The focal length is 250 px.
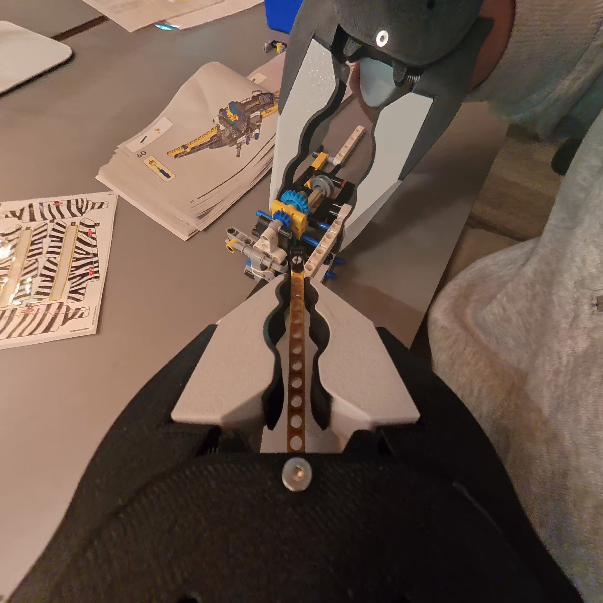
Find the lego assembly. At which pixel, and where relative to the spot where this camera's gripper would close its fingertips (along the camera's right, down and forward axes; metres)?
(289, 217), offset (-0.008, -0.042, 0.015)

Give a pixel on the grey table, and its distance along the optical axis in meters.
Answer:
(147, 326), 0.190 meters

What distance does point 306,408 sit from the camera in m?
0.171

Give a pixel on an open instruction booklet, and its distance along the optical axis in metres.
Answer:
[202,140], 0.267 metres

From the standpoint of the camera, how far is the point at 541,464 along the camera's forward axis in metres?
0.110

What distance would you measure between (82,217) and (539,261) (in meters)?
0.366

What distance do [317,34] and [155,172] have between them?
0.637ft

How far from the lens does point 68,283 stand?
0.659 feet

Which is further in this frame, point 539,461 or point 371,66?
point 371,66

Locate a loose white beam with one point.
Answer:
[350,143]

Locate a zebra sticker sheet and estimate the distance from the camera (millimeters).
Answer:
(49, 261), 209 millimeters

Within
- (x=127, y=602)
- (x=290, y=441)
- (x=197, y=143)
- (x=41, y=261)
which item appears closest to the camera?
(x=127, y=602)

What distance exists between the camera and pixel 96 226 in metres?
0.225

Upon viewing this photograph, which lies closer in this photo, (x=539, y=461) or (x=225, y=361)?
(x=225, y=361)

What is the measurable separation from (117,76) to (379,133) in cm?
37.8

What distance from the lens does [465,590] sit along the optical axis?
38 mm

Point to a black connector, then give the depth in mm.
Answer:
(296, 259), 144 mm

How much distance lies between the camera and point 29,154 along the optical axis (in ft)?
0.846

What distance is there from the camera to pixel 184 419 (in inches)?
2.52

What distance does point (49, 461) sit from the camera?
152 mm

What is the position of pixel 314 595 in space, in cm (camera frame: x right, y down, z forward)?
(0.2, 4.3, 3.7)

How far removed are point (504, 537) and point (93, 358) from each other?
0.741 ft

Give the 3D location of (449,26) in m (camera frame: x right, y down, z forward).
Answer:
(0.069, -0.129, 0.119)
